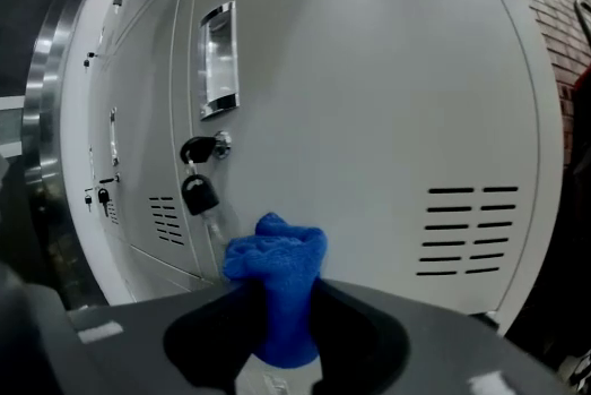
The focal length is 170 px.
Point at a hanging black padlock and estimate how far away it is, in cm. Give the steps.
Position in the image: (196, 194)
Endpoints: (189, 175), (207, 211)
Apparent size = √((207 − 189)² + (211 − 175)²) = 40 px
Real size ≈ 2.7 cm
Distance = focal length × real size ÷ apparent size = 170 × 2.7 ÷ 40 = 11.5 cm
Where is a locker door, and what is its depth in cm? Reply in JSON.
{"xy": [374, 80], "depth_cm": 7.8}
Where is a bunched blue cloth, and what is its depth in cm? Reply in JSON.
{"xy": [280, 264], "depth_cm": 8.9}
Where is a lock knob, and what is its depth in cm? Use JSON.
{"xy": [201, 148], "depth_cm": 10.5}
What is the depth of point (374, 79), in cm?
7.8
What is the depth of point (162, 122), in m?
0.153
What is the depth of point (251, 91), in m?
0.107
